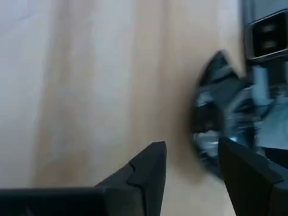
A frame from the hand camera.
Along the approach vector, what's the offset from the TCP to the black plate located at <215, 114>? Use centimetres. Digits only. Answer: 3.0
What horizontal-and-vertical displacement aligns the gripper with the black plate located at <215, 114>? Use centimetres. Digits only. Positive means right and up. Answer: (2.0, 0.6)
